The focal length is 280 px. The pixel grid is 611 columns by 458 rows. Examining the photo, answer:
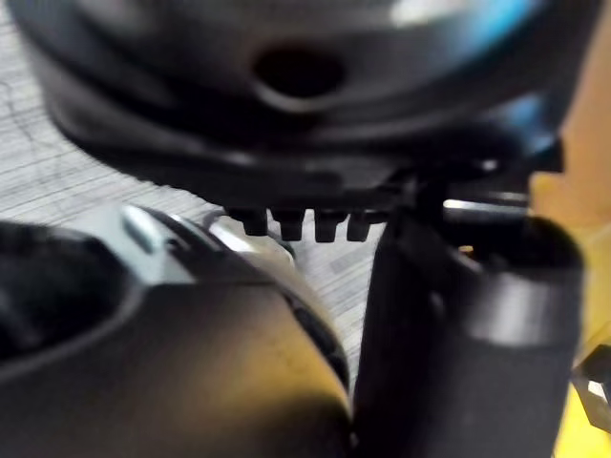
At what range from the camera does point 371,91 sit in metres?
0.046

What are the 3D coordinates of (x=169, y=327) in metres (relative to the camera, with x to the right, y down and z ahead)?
(-0.030, 0.017, 0.056)

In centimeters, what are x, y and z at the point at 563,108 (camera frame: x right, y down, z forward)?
(4.2, -2.3, 4.8)

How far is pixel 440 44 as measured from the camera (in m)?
0.041

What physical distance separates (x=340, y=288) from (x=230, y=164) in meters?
0.651

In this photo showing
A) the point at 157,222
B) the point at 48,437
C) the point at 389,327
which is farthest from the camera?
the point at 157,222

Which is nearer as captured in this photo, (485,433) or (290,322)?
(485,433)

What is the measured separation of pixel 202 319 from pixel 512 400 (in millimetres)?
58

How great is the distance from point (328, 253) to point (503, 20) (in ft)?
2.116

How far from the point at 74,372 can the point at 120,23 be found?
5.1 cm

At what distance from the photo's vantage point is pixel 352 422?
71 mm

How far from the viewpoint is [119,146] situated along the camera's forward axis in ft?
0.174

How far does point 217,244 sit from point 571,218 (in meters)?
0.736

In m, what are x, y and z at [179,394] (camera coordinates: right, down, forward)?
(-0.024, 0.026, 0.050)

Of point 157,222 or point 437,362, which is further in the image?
point 157,222

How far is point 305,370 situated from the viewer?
7.3cm

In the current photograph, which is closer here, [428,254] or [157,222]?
[428,254]

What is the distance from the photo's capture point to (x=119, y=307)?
0.053 m

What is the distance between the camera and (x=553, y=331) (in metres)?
0.042

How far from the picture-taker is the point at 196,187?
0.066 meters

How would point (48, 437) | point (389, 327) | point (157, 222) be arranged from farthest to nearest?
point (157, 222)
point (389, 327)
point (48, 437)

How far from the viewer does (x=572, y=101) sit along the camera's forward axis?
0.161 ft
